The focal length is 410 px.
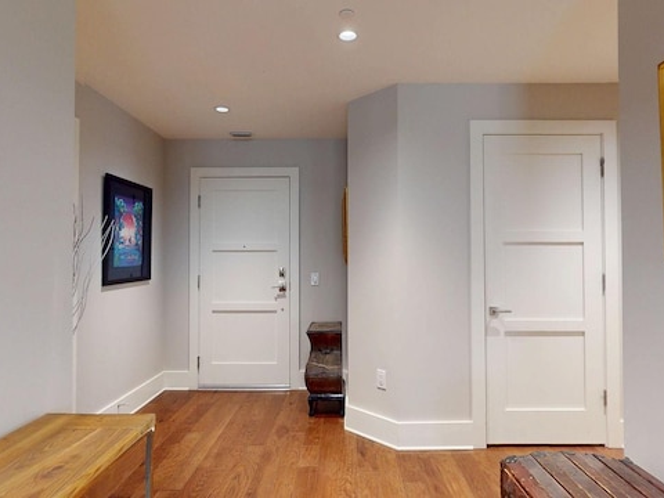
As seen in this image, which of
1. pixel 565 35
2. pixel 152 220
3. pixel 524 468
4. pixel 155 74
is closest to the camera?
pixel 524 468

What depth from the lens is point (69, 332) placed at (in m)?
1.60

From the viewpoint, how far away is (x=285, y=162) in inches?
161

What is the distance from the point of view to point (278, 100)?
3050mm

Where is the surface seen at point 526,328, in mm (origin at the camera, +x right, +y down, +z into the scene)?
(1286, 525, 2708)

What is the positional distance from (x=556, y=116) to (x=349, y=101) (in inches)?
56.4

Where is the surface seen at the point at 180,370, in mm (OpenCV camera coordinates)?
(-1462, 1172, 4044)

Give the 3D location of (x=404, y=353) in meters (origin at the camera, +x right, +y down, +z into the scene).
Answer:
(0.48, 0.69, 2.72)

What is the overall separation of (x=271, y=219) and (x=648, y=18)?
3306mm

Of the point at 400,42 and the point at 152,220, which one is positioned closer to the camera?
the point at 400,42

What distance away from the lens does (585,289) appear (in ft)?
8.89

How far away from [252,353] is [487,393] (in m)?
2.24

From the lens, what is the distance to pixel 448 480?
2.32m

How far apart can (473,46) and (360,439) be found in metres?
2.58

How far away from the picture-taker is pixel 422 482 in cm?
231

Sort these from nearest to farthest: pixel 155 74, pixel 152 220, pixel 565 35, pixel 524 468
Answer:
pixel 524 468, pixel 565 35, pixel 155 74, pixel 152 220

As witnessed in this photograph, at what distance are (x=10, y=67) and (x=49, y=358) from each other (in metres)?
0.97

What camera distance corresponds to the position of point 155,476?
7.87 feet

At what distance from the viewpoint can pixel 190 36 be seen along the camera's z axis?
85.1 inches

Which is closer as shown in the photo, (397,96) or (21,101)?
(21,101)

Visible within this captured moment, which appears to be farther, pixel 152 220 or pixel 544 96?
pixel 152 220

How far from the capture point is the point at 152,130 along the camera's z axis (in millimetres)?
3799

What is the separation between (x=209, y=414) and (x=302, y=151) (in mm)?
2512
